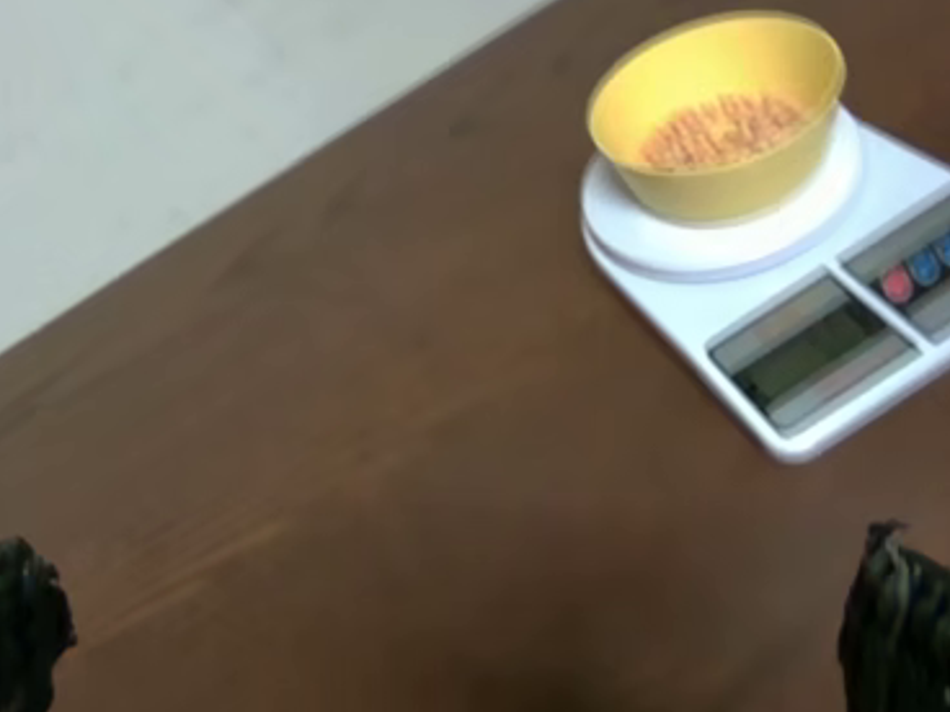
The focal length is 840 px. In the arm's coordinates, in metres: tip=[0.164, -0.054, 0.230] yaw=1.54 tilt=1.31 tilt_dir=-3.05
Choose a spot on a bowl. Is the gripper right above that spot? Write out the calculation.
Bowl: at (755, 52)
Spot straight below the gripper: below the picture
Offset right in the picture ~ 0.095 m
Offset up in the picture ~ 0.356 m
Picture right, in the arm's axes = (cos(yaw), sin(yaw)) = (cos(1.54), sin(1.54)) = (0.031, 1.000)
Picture up, in the arm's axes = (-sin(yaw), cos(yaw)) = (-1.000, 0.031)
Move = offset right * picture right + offset up * picture up = 0.095 * (0.031, 1.000) + 0.356 * (-1.000, 0.031) = (-0.353, 0.106) m
New position = tip + move = (0.164, -0.054) + (-0.353, 0.106) = (-0.189, 0.052) m
Length of the move = sqrt((-0.353)**2 + 0.106**2) = 0.369 m
Lined up (within 0.02 m)? 0.369 >= 0.02, so no
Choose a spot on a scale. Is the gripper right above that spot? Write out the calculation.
Scale: at (824, 300)
Spot straight below the gripper: below the picture
Offset right in the picture ~ 0.084 m
Offset up in the picture ~ 0.226 m
Picture right, in the arm's axes = (cos(yaw), sin(yaw)) = (cos(1.54), sin(1.54)) = (0.031, 1.000)
Picture up, in the arm's axes = (-sin(yaw), cos(yaw)) = (-1.000, 0.031)
Move = offset right * picture right + offset up * picture up = 0.084 * (0.031, 1.000) + 0.226 * (-1.000, 0.031) = (-0.223, 0.091) m
New position = tip + move = (0.164, -0.054) + (-0.223, 0.091) = (-0.059, 0.037) m
Length of the move = sqrt((-0.223)**2 + 0.091**2) = 0.241 m
Lined up (within 0.02 m)? 0.241 >= 0.02, so no
